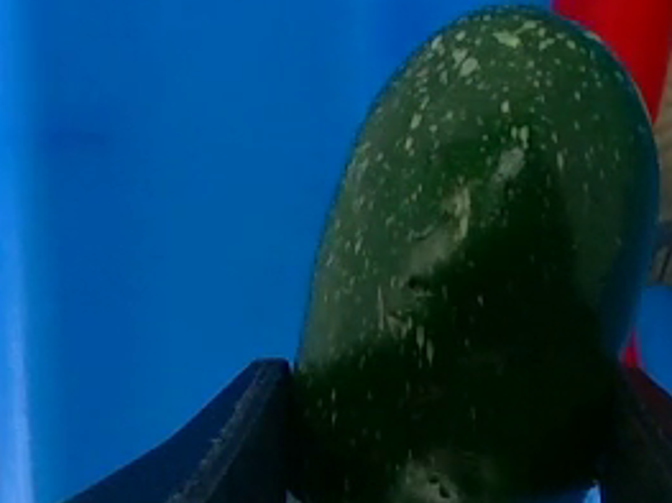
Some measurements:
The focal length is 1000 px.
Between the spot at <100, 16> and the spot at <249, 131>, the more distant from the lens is the spot at <249, 131>.
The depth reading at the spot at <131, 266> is 22.6 cm.
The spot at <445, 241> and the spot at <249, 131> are 14.8 cm apart.
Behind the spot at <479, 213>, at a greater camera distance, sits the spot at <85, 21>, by 9.9 cm.
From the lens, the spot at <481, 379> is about 12.3 cm away.
